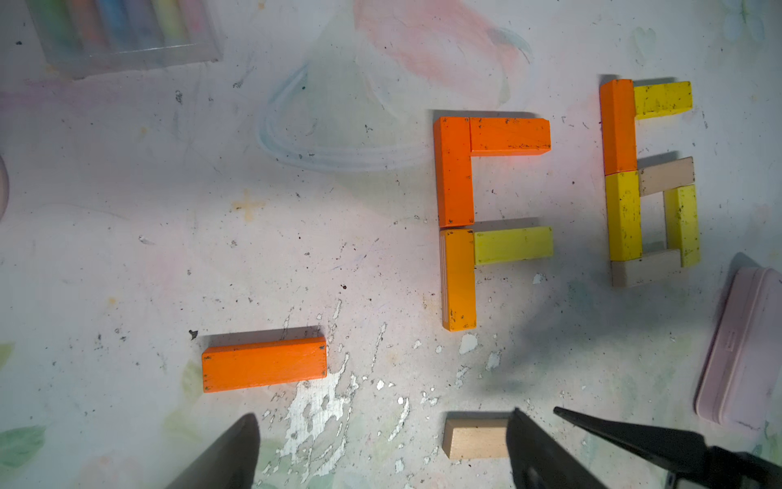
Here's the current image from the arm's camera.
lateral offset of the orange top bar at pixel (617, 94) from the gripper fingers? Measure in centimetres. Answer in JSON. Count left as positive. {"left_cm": -24.3}
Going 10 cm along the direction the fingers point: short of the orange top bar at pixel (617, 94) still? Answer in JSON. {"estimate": true}
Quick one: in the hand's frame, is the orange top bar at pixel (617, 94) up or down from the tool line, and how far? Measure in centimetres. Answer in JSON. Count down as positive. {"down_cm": -10.5}
